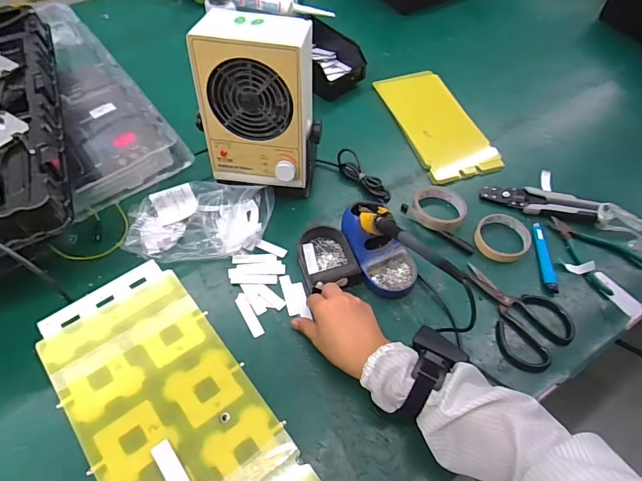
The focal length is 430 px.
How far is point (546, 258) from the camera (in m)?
0.668
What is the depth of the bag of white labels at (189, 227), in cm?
64.6
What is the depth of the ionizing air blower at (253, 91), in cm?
63.1
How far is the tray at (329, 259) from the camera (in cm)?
63.5
